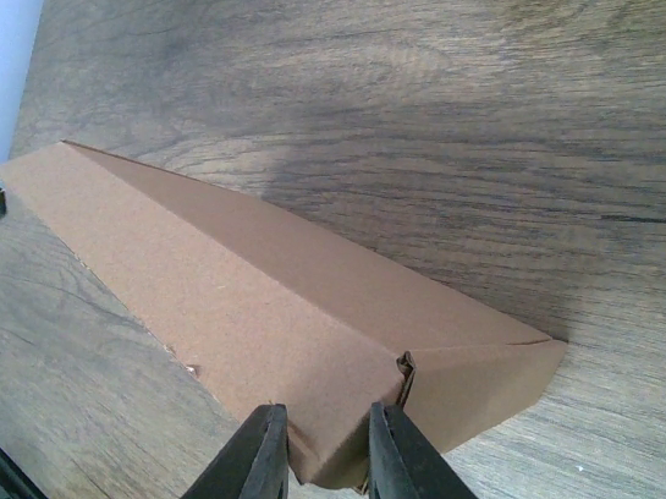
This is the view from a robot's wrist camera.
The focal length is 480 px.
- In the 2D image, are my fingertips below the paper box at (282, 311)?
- Yes.
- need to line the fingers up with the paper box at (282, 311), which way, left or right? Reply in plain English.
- Hmm, left.
